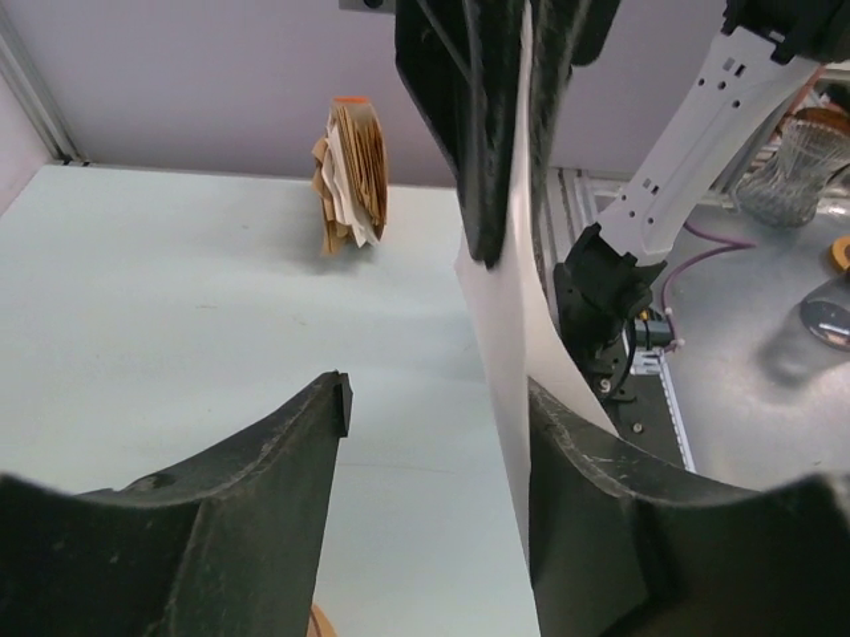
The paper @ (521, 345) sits 44 mm from the gripper's fingertips.
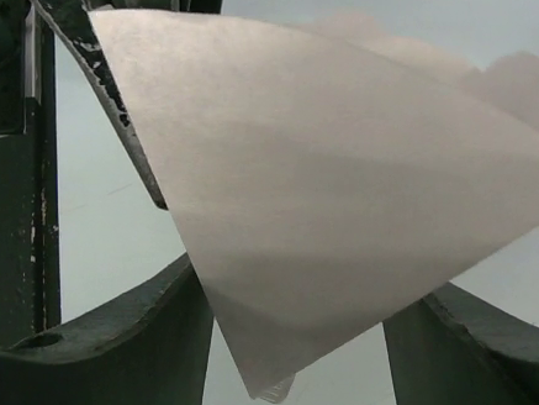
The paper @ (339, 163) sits 66 mm from the gripper's fingertips.
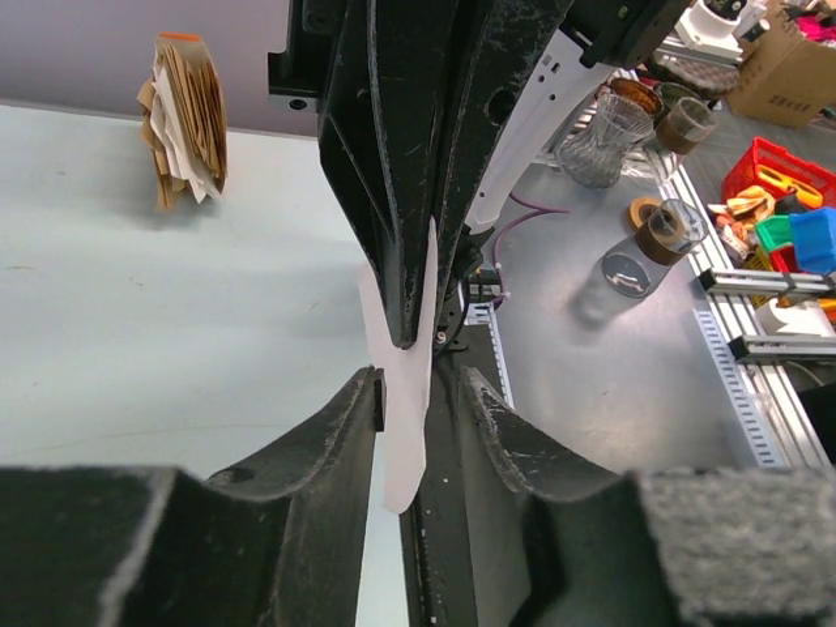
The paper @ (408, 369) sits 29 mm from the gripper's fingertips.
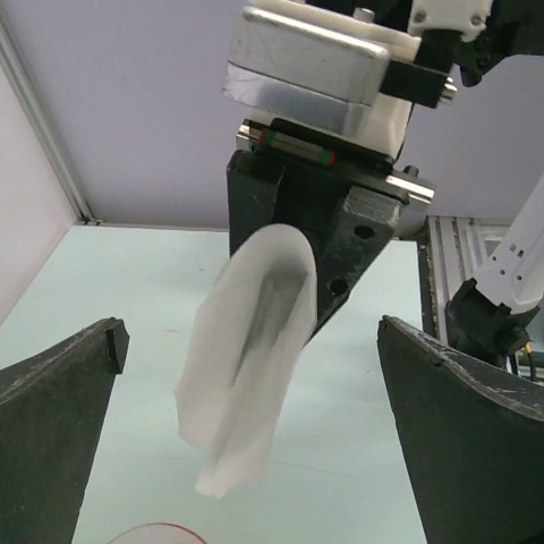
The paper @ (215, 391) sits 37 mm from the gripper's fingertips.
